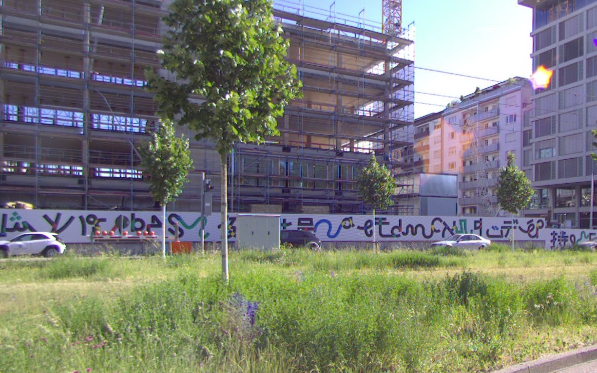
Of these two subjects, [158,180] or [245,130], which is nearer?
[245,130]

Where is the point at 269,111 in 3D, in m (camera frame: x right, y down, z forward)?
(-0.42, -1.09, 7.55)

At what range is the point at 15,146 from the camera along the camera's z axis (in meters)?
45.6

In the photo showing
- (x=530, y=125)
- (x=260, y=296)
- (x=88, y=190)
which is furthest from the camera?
(x=530, y=125)

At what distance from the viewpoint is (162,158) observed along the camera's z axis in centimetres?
2079

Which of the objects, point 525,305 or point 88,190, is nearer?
point 525,305

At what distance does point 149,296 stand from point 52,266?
10.4m

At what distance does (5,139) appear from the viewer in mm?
43157

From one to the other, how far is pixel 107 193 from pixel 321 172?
1855cm

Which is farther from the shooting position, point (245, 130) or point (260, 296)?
point (245, 130)

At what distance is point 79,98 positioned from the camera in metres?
44.0

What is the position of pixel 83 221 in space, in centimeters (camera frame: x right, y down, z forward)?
(-1373, 224, 3300)

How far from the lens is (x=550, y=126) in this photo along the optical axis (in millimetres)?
64588

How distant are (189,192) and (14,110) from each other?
13.1 metres

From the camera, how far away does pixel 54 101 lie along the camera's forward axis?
149ft

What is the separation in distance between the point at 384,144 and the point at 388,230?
1302 centimetres

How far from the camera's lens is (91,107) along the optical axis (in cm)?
3890

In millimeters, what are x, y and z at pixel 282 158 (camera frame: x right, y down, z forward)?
(-1343, -2460, 45080)

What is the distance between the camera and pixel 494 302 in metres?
5.90

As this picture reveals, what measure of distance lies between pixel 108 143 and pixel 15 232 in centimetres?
1311

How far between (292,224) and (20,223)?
1736 cm

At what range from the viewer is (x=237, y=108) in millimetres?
6640

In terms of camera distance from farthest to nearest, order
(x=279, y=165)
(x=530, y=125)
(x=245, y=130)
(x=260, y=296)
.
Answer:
(x=530, y=125) > (x=279, y=165) > (x=245, y=130) > (x=260, y=296)
